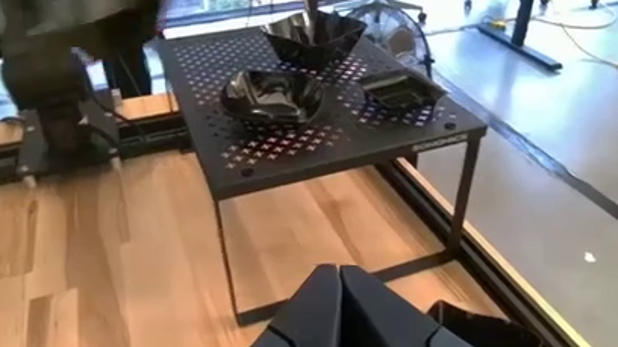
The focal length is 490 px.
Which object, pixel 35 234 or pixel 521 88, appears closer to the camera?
pixel 35 234

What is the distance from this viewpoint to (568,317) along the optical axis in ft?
4.843

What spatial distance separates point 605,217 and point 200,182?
1766 mm

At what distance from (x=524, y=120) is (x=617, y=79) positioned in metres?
0.783

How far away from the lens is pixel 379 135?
0.392m

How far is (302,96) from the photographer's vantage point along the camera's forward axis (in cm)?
40.6

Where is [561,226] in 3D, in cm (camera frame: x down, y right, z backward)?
(19.6, 92.4, -181.6)

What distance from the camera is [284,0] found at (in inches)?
141.02

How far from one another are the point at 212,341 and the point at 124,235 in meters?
0.180

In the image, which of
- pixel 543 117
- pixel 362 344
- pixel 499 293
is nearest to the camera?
pixel 362 344

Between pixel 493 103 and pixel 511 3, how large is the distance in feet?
5.091

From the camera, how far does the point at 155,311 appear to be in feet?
1.443

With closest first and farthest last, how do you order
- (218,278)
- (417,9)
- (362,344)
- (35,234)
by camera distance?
1. (362,344)
2. (218,278)
3. (35,234)
4. (417,9)

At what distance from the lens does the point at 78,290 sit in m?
0.462

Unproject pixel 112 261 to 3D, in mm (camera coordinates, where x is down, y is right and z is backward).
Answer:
(90, -200, -492)

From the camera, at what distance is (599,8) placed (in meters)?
3.746

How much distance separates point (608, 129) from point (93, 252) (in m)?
2.506

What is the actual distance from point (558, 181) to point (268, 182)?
6.538 feet

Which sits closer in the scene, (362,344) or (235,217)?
(362,344)

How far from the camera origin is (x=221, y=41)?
57.1 cm

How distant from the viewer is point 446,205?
21.01 inches

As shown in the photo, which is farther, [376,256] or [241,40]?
[241,40]

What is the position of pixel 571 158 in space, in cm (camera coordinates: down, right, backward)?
(-6.4, 114.7, -217.9)
